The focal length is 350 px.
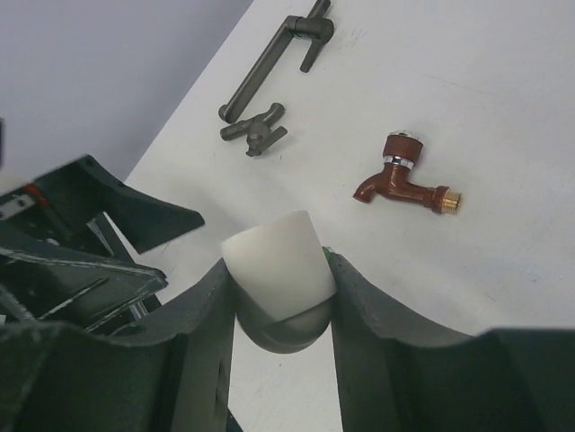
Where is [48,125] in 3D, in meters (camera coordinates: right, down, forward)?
(-0.417, -0.164, 0.602)

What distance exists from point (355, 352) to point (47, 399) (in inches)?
2.88

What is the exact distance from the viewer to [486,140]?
34.7cm

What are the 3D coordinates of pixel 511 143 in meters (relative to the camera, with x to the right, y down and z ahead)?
(0.215, -0.074, 0.335)

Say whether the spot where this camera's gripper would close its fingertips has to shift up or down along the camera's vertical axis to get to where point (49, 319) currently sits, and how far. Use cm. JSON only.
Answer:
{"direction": "down", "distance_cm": 4.4}

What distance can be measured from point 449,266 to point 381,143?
0.526 feet

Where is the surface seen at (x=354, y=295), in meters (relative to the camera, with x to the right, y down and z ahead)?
(0.019, 0.021, 0.098)

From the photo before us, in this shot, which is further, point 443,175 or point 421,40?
point 421,40

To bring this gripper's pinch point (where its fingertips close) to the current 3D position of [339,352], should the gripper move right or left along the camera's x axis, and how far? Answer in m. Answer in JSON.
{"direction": "right", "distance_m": 0.018}

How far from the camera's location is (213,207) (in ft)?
1.689

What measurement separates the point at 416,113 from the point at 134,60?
0.519 meters

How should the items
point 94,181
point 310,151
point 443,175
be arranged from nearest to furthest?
point 94,181
point 443,175
point 310,151

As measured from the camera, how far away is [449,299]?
1.043ft

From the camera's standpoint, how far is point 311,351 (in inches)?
14.45

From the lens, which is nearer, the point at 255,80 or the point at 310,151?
the point at 310,151

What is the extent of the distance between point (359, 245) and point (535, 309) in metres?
0.164

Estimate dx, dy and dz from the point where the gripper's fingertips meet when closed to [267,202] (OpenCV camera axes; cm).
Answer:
(-2.6, -4.1, 31.5)

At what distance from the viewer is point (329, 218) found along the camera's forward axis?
40.9cm

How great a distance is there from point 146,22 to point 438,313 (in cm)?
65.6

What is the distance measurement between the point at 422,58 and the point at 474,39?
0.184 feet

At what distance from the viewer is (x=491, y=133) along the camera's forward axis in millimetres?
347

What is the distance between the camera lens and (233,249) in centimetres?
11.9

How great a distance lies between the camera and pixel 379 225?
37.5cm

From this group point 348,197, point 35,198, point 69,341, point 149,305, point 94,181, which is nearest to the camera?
point 69,341

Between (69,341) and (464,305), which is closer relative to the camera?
(69,341)

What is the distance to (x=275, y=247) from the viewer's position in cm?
11.4

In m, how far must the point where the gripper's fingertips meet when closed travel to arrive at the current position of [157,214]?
0.193
